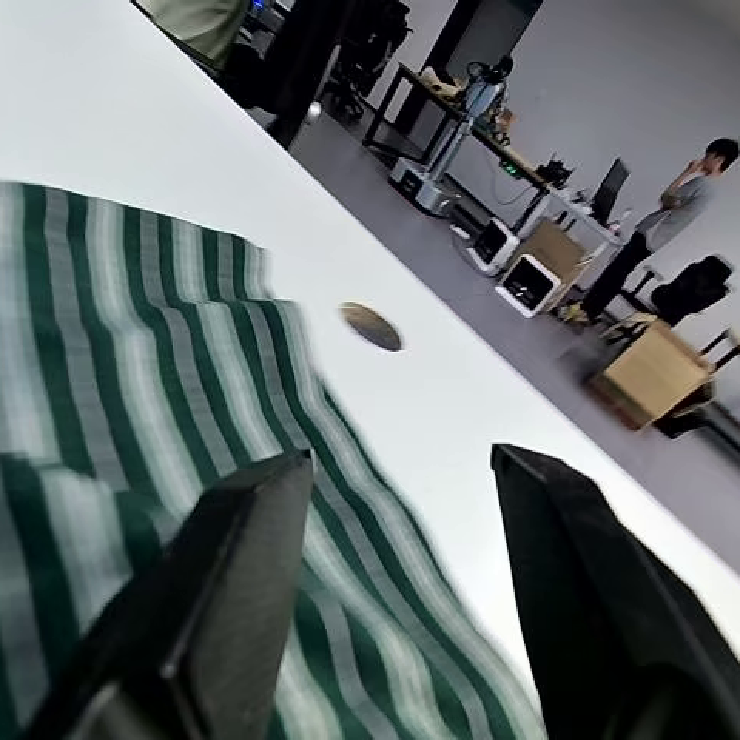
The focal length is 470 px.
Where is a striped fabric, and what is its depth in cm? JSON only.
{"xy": [102, 387], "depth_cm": 18.9}
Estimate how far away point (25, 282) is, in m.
0.20
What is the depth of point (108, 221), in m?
0.24
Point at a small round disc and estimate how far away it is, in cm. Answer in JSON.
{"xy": [373, 324], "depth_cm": 36.7}
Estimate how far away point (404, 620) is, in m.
0.20
